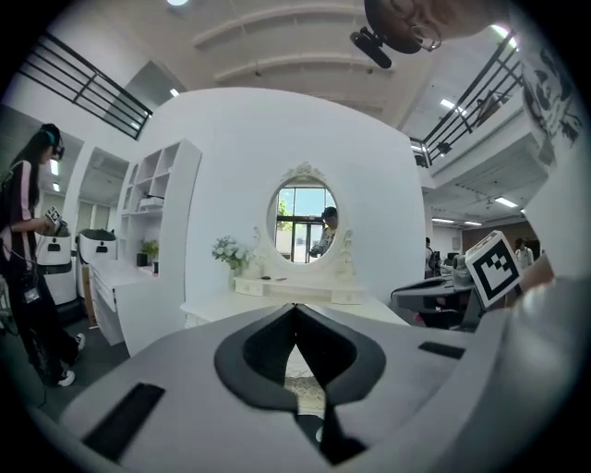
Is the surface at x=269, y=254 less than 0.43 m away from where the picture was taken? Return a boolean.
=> False
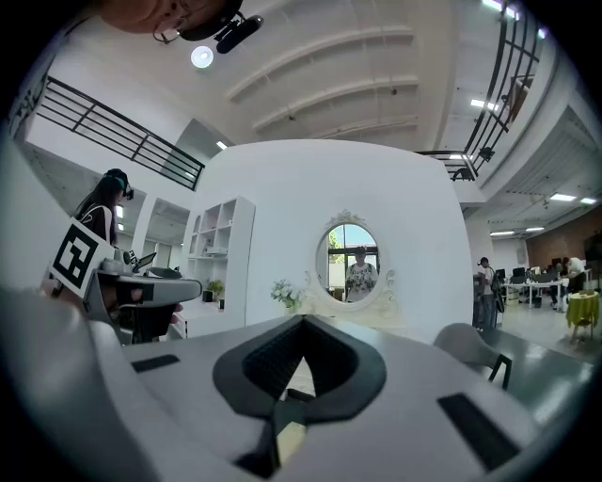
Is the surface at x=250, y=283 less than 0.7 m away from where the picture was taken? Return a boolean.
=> False
